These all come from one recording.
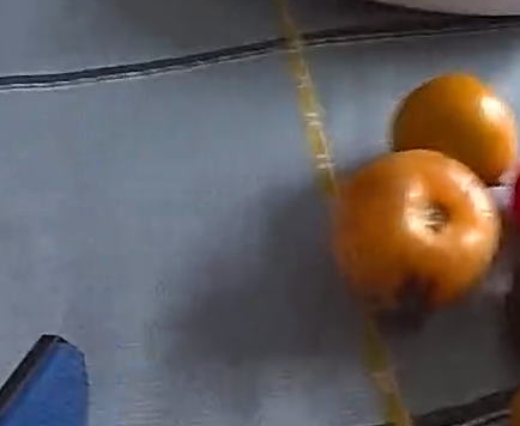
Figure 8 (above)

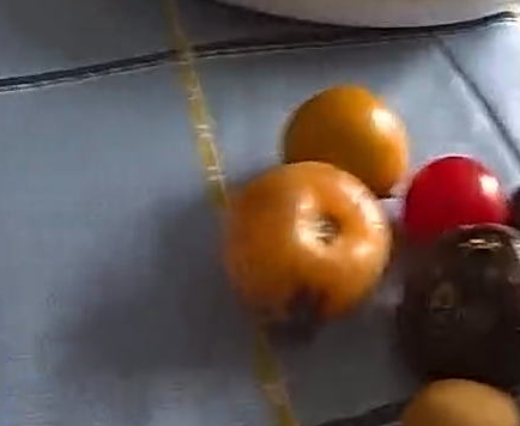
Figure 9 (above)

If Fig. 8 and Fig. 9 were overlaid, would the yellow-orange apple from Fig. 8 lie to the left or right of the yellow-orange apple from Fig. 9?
right

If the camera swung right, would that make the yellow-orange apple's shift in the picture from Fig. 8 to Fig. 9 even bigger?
yes

